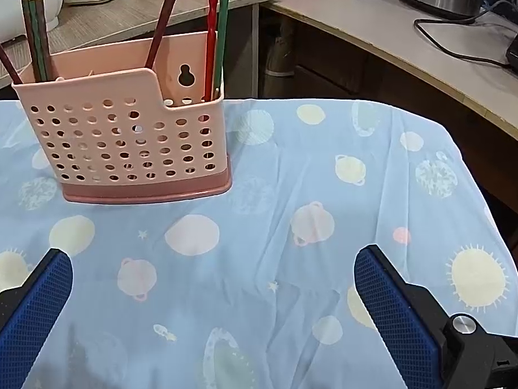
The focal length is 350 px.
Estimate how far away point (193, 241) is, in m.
0.309
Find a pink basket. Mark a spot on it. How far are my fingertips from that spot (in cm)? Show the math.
Where the fingertips would meet: pixel (217, 252), depth ≈ 12.9 cm
Pink basket: pixel (122, 130), depth ≈ 29.4 cm
Forward = object depth - fingertip depth = 29.4 - 12.9 = 16.5 cm
Right of the fingertips ≈ -8.0 cm
Down from the fingertips ≈ -5.8 cm
Total distance = sqrt(forward^2 + right^2 + down^2) = sqrt(16.5^2 + (-8.0)^2 + (-5.8)^2) = 19.2 cm
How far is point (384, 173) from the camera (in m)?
0.339
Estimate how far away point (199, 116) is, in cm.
29.3
